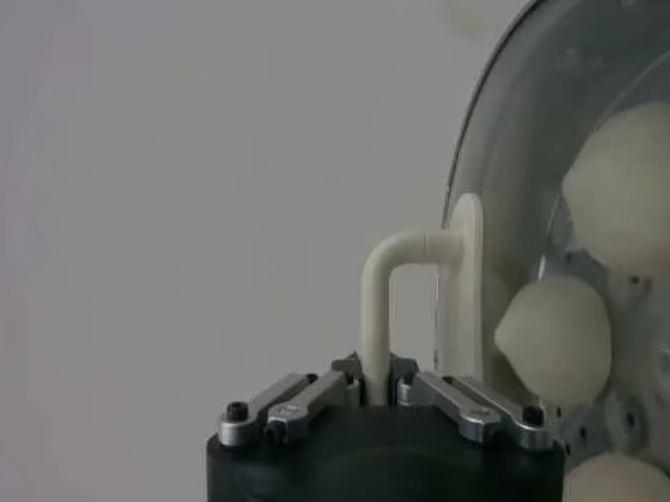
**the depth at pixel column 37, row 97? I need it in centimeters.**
54.7

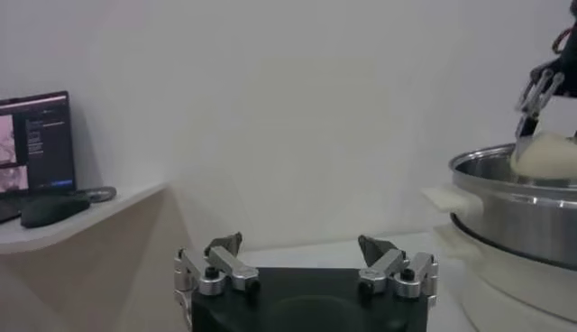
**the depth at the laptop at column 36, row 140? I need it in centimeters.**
74.1

